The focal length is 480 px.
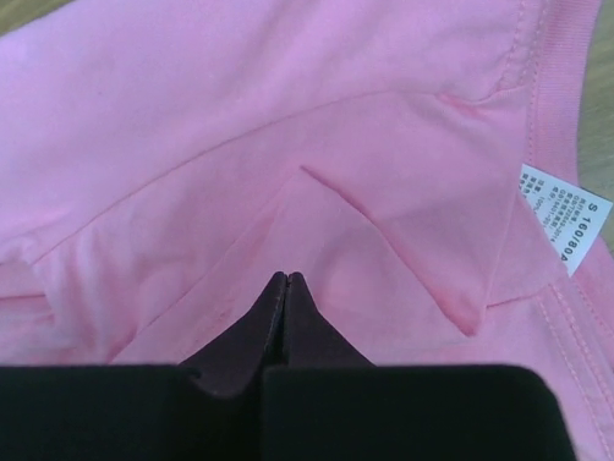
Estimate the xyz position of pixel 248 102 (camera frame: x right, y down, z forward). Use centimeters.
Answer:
(-2.1, -4.5, 16.9)

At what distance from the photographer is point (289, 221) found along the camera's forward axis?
0.616 ft

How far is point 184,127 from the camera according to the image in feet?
0.588

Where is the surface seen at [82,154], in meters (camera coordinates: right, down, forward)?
(-0.093, -0.031, 0.196)

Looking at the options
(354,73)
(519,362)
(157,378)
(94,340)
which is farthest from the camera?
(94,340)

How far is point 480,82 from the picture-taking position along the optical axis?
14.9 centimetres

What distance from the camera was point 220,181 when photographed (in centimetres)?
18.6

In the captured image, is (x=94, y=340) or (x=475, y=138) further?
(x=94, y=340)

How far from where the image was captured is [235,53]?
161 mm

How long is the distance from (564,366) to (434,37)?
12.3cm

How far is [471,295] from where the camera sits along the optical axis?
182mm

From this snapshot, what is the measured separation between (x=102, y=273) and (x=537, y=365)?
179 millimetres

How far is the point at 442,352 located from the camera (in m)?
0.187

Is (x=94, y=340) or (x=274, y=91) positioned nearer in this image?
(x=274, y=91)

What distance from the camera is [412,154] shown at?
0.551 ft

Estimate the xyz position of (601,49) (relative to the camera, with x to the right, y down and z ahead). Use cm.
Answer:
(9.6, -5.9, 15.4)

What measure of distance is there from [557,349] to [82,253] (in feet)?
0.632

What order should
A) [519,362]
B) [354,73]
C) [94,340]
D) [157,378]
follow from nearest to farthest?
[157,378], [354,73], [519,362], [94,340]

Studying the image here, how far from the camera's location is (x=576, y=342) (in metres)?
0.168

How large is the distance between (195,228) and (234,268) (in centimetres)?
2.3

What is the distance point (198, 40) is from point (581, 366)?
0.176m

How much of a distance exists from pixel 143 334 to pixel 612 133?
20.1cm
